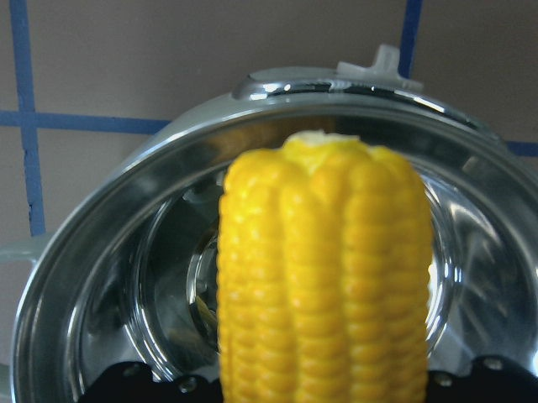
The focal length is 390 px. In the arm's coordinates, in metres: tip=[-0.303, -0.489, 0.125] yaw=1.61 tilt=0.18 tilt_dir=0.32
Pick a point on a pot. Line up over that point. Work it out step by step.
Pot: at (122, 285)
Spot straight below the gripper: (279, 234)
Error right in the picture ~ -0.086 m
Error up in the picture ~ 0.005 m, after correcting for the viewing angle (in raw pixels, the point is below the landing spot)
Picture right, in the arm's axes = (cos(yaw), sin(yaw)) = (cos(1.61), sin(1.61)) = (-0.039, 0.999)
Picture up, in the arm's axes = (-sin(yaw), cos(yaw)) = (-0.999, -0.039)
Move = error right * picture right + error up * picture up = -0.086 * (-0.039, 0.999) + 0.005 * (-0.999, -0.039) = (-0.002, -0.086) m
Goal = tip + move = (-0.303, -0.489) + (-0.002, -0.086) = (-0.305, -0.575) m
Length of the move = sqrt((-0.002)**2 + (-0.086)**2) = 0.086 m
Lined up to begin with (within 0.02 m)? 0.086 >= 0.02, so no
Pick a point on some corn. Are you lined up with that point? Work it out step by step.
Corn: at (324, 258)
Spot straight below the gripper: (279, 234)
Error right in the picture ~ -0.003 m
Error up in the picture ~ 0.062 m, after correcting for the viewing angle (in raw pixels, the point is below the landing spot)
Picture right, in the arm's axes = (cos(yaw), sin(yaw)) = (cos(1.61), sin(1.61)) = (-0.039, 0.999)
Picture up, in the arm's axes = (-sin(yaw), cos(yaw)) = (-0.999, -0.039)
Move = error right * picture right + error up * picture up = -0.003 * (-0.039, 0.999) + 0.062 * (-0.999, -0.039) = (-0.062, -0.005) m
Goal = tip + move = (-0.303, -0.489) + (-0.062, -0.005) = (-0.365, -0.494) m
Length of the move = sqrt((-0.062)**2 + (-0.005)**2) = 0.062 m
Lined up (within 0.02 m)? 0.062 >= 0.02, so no
